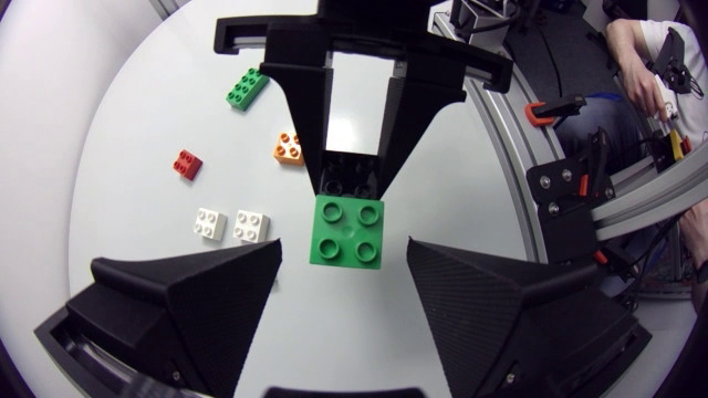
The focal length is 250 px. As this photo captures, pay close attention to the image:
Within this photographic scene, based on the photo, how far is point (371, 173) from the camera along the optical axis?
5.45 inches

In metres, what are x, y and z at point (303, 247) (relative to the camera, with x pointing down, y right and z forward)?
(0.070, -0.040, 0.254)

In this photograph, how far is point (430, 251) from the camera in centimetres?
8.7

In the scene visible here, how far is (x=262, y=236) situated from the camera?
0.831 ft

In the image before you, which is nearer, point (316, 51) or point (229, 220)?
point (316, 51)

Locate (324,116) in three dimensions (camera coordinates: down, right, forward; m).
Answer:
(-0.032, -0.009, 0.123)

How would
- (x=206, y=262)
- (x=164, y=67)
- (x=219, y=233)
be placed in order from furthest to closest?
(x=164, y=67) → (x=219, y=233) → (x=206, y=262)

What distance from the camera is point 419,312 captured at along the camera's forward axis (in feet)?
0.71

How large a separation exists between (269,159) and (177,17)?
0.66 meters

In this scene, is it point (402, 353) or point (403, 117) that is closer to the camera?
point (403, 117)

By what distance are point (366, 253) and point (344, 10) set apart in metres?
0.11

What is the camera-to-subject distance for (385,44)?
0.11 m

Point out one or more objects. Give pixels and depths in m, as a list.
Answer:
- green brick [347, 231]: 0.107 m

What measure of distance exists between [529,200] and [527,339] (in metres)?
0.23

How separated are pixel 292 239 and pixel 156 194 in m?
0.23

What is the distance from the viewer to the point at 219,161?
0.30m

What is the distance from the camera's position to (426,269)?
3.54 inches

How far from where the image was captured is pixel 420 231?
244 millimetres
